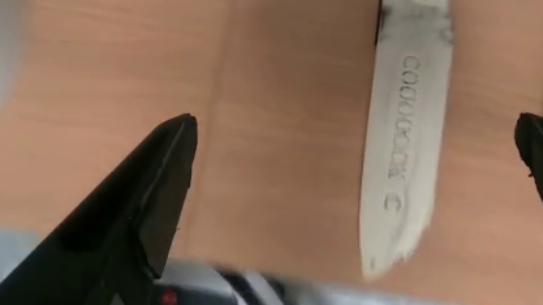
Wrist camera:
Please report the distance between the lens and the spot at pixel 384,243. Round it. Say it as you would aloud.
twenty-four centimetres
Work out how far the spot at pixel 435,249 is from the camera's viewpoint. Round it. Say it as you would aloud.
twenty-four centimetres
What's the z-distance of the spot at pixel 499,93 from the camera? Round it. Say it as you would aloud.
twenty-four centimetres
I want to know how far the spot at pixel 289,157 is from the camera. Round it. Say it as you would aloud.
twenty-six centimetres
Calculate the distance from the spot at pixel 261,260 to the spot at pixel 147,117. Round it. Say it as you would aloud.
eleven centimetres
